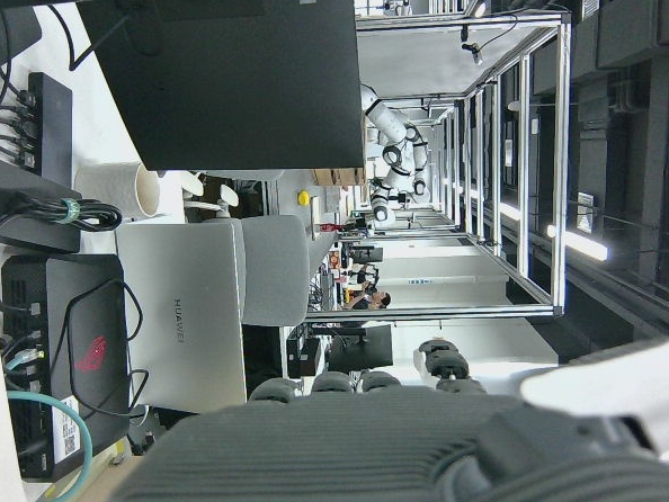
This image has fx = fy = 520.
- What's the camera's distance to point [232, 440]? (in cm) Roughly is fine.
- ~10 centimeters.
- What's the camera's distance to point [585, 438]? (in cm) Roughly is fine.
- ~8 centimeters.
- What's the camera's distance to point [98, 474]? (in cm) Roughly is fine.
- ~74 centimeters.
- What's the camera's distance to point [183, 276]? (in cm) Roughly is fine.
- ~81 centimeters.
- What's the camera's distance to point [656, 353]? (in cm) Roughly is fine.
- ~15 centimeters.
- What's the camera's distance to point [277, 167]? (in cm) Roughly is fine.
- ~75 centimeters.
